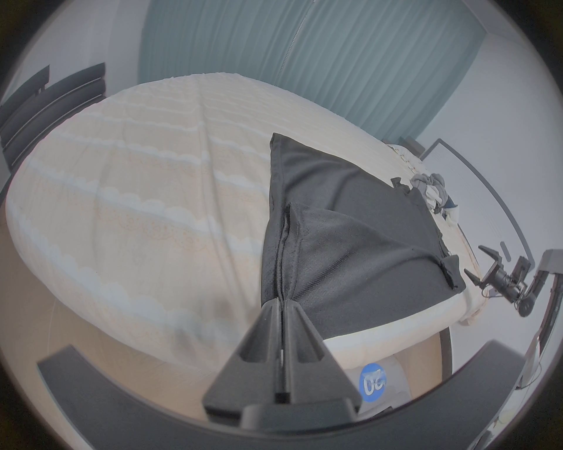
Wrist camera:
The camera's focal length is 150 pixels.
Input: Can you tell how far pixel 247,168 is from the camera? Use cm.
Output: ~18.8 centimeters
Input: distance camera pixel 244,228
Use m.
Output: ~0.138 meters
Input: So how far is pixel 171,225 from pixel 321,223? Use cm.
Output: ~14.6 centimeters
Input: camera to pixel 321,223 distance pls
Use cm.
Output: ~16.5 centimeters
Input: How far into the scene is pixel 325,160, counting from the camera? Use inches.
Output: ~10.6 inches
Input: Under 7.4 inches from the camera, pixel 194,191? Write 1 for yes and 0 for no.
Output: 1
